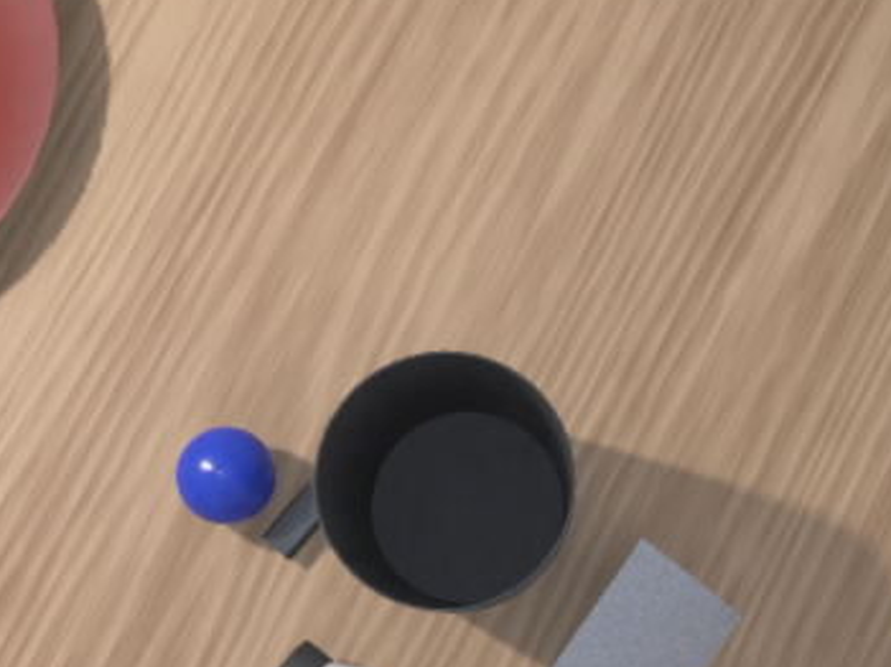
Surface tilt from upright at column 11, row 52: 67 degrees
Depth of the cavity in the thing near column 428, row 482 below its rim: 0.107 m
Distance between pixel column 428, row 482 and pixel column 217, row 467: 0.086 m
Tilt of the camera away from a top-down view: 12 degrees
